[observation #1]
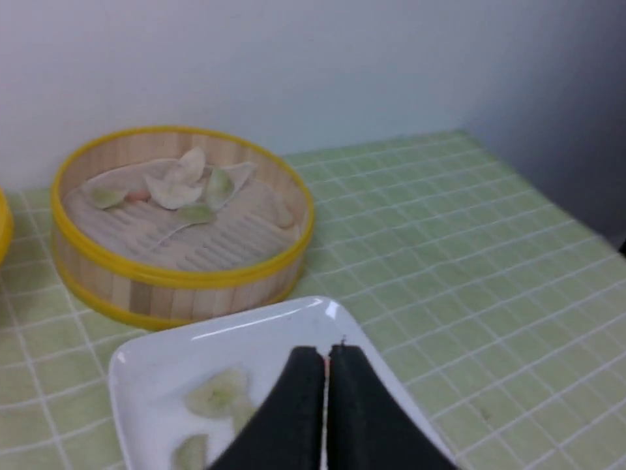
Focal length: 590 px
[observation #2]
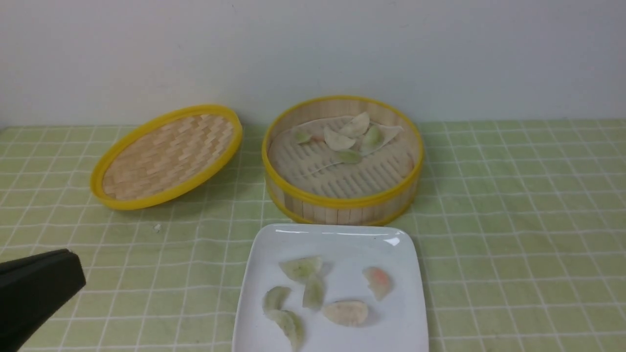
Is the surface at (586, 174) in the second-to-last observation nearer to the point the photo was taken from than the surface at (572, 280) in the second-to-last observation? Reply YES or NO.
NO
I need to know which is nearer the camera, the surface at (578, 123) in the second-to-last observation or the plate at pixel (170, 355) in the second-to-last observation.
the plate at pixel (170, 355) in the second-to-last observation
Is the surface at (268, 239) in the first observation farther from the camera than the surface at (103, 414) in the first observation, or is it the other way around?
the surface at (268, 239) in the first observation
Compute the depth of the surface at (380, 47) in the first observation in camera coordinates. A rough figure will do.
approx. 808 mm
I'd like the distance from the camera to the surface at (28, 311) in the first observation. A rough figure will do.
approx. 525 mm
